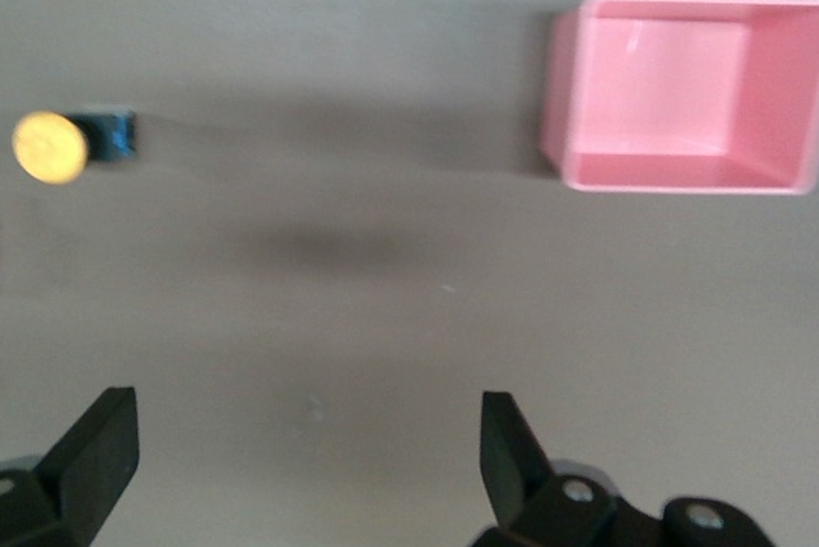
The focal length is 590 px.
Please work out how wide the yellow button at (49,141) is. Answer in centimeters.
About 4.0cm.

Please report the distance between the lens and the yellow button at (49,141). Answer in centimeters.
Somewhere near 31.7cm.

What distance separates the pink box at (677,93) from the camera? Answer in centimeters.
About 39.6cm.

